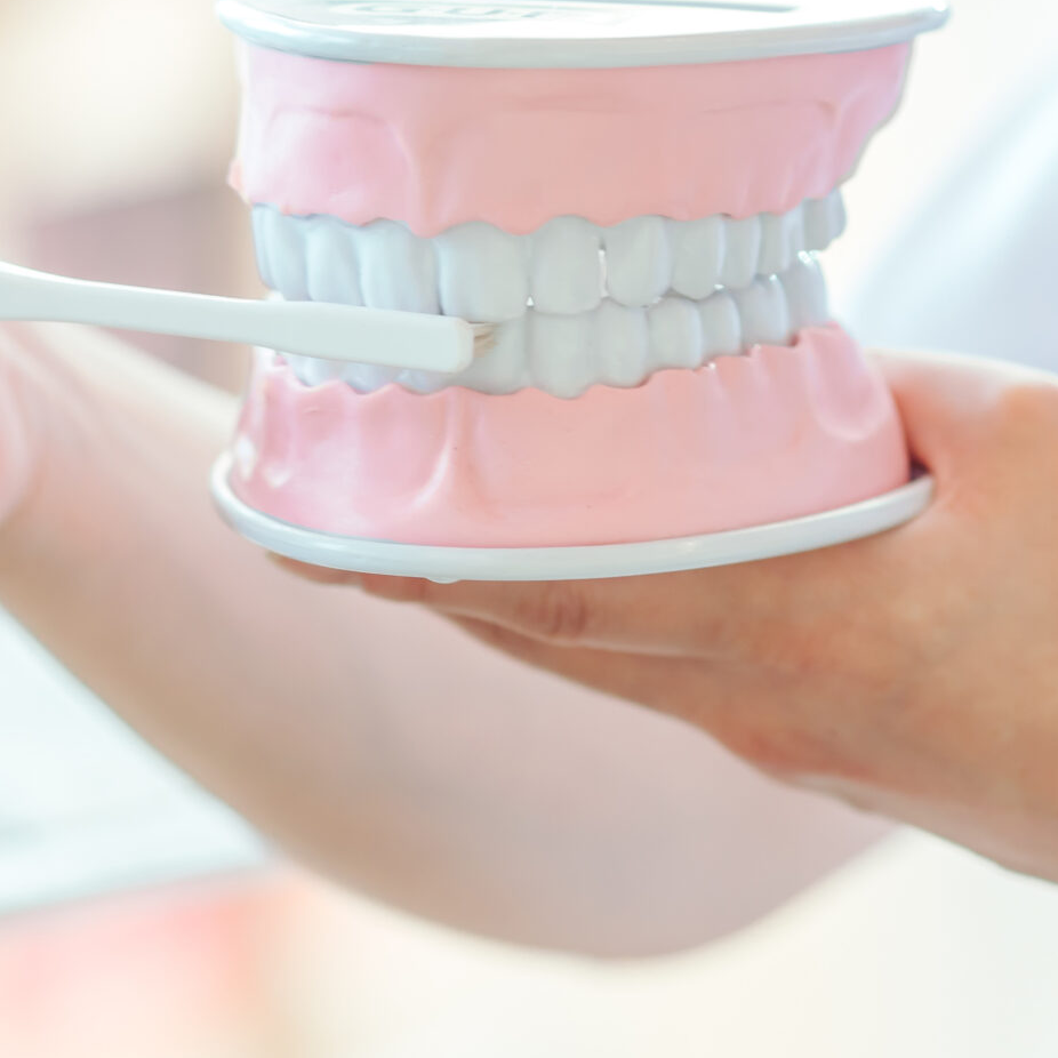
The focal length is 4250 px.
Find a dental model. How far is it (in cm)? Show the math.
Pixel: (568, 266)
Edge pixels: (270, 285), (836, 232)
Apparent size = sqrt((836 - 270)^2 + (285 - 232)^2) = 568 px
Physical size: about 8.5 cm
Distance = focal length * physical size / apparent size = 4250 * 8.5 / 568 = 63.6 cm
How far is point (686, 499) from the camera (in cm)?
63.8
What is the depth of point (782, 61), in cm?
62.0
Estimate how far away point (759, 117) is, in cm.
62.7
